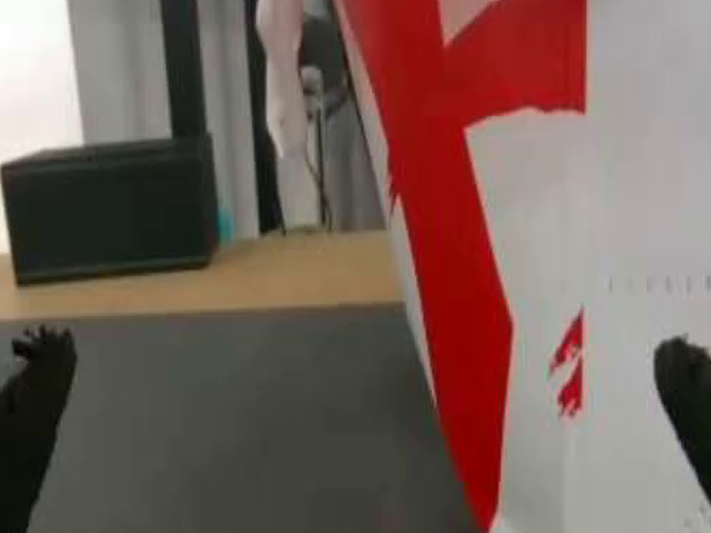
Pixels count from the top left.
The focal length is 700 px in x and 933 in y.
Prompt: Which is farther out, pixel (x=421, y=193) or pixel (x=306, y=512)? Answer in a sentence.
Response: I think pixel (x=306, y=512).

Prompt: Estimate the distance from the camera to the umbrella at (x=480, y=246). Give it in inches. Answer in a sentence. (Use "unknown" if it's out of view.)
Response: unknown

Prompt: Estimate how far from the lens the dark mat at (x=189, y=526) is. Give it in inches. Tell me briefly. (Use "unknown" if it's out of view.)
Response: Depth: 12.2 inches.

